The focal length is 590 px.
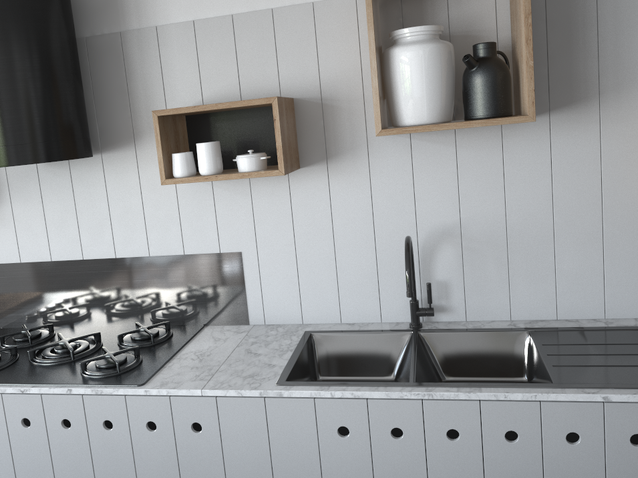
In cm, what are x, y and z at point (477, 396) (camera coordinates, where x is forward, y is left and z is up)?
(165, -43, -42)

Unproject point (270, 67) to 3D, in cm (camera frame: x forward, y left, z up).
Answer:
(213, 18, 63)

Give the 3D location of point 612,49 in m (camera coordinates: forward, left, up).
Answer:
(1.93, -0.94, 0.61)

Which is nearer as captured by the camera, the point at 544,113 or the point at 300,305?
the point at 544,113

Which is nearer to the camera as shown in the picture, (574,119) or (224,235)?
(574,119)

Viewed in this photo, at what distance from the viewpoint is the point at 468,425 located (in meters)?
1.68

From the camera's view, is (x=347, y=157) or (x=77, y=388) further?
(x=347, y=157)

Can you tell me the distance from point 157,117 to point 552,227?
4.64 feet

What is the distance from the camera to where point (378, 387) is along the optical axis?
1.73 meters

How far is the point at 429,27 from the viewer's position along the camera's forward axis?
5.89ft

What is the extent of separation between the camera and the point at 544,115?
6.58 feet

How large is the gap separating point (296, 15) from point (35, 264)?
151cm

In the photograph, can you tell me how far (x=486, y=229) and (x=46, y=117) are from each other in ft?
5.19

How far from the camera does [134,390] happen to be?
1850mm

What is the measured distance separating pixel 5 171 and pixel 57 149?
584 mm

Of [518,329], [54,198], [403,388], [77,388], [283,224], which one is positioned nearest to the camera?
[403,388]

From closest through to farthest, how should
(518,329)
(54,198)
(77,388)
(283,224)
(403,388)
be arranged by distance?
1. (403,388)
2. (77,388)
3. (518,329)
4. (283,224)
5. (54,198)

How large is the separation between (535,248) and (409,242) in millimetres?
482

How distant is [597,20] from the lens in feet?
6.30

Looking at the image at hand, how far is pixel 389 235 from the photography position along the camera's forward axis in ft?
7.16

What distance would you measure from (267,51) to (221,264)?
0.83 m

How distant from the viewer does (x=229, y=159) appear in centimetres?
223

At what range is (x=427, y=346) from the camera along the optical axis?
6.94 ft
